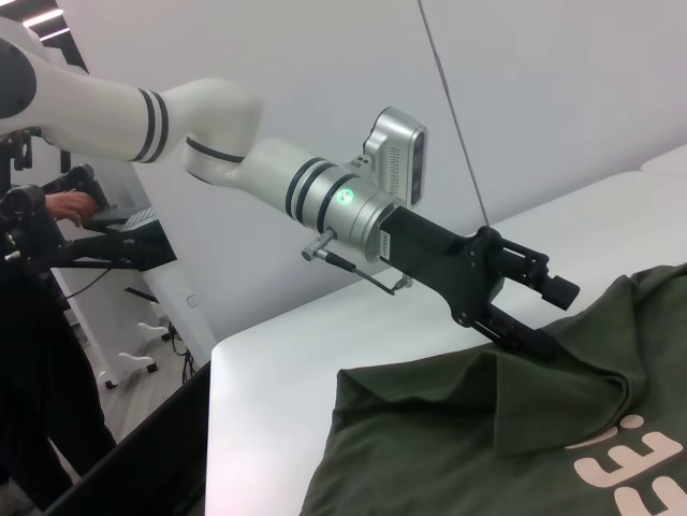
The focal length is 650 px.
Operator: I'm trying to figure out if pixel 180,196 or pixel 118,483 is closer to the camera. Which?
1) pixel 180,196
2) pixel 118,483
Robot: 2)
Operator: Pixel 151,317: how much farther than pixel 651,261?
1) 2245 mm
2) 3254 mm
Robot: 2)
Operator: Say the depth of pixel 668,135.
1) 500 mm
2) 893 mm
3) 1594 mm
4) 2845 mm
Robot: 2)
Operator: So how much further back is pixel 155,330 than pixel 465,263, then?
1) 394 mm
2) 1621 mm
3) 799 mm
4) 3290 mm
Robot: 4)
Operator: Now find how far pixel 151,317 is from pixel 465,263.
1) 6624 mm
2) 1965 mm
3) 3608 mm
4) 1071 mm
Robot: 3)
